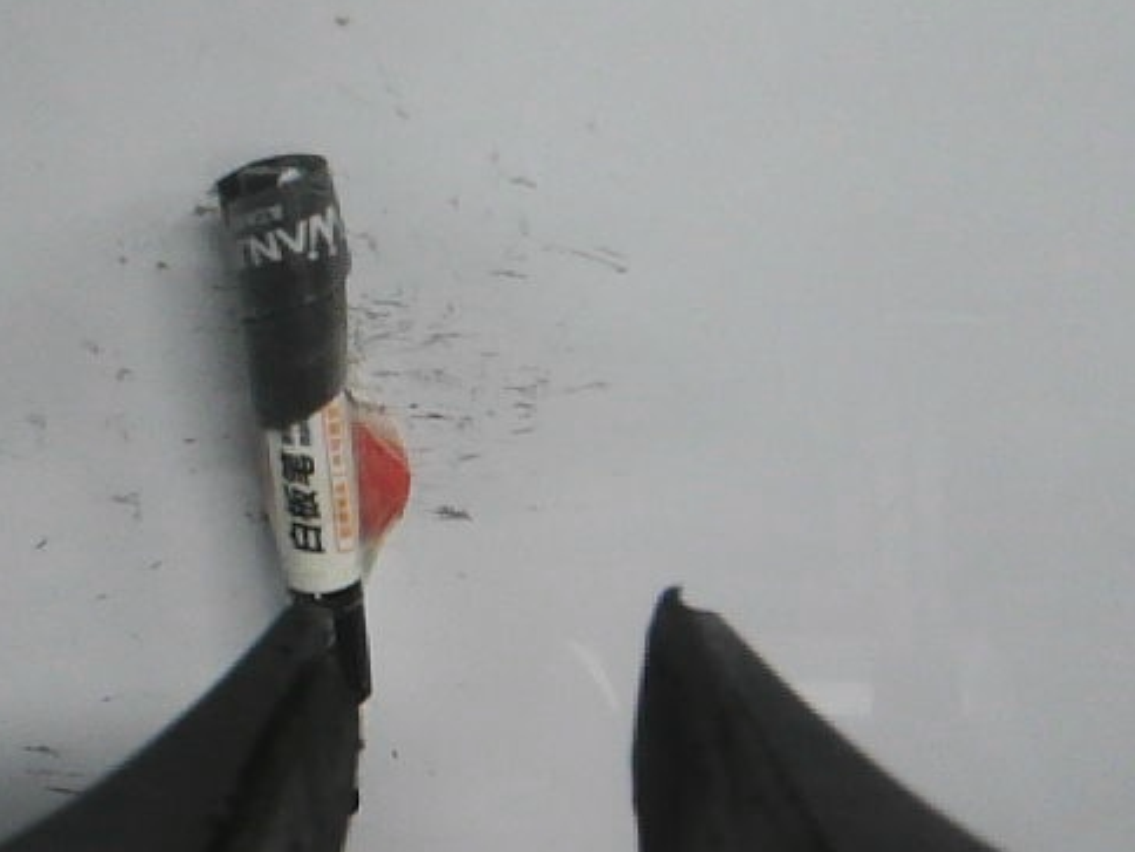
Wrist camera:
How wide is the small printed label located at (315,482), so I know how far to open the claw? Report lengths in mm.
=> Somewhere near 15mm.
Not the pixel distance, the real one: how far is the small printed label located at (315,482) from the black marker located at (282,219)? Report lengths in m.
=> Close to 0.05m.
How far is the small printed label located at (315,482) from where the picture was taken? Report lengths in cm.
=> 22cm from the camera.
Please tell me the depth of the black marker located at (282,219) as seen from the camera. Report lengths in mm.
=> The black marker located at (282,219) sits about 194mm away.
